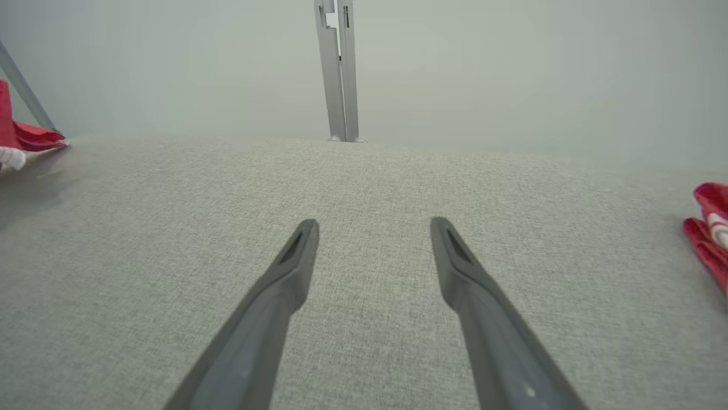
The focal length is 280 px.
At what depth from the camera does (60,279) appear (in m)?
0.186

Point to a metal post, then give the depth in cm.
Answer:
(334, 69), 59.7 cm

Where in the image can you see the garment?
(29,139)

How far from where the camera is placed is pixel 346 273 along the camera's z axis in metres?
0.180

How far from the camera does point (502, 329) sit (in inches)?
2.52

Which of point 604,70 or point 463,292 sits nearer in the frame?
point 463,292

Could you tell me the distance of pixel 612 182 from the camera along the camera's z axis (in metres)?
0.268

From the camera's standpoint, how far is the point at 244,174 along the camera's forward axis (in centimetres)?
28.9

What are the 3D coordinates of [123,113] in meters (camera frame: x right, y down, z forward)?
(-0.711, -0.271, 0.803)

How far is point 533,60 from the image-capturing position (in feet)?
1.652

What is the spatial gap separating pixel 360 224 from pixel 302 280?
0.132 meters

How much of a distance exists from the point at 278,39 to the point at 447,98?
377mm

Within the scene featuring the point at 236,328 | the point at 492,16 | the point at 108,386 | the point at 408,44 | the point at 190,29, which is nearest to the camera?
the point at 236,328

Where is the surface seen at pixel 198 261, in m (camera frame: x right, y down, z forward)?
(-0.115, 0.039, 0.193)

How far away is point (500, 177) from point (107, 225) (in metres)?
0.356

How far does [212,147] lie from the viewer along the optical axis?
0.357 m

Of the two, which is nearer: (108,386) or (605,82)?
(108,386)

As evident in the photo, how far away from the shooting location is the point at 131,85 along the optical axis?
0.738 meters

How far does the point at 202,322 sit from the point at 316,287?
66 millimetres
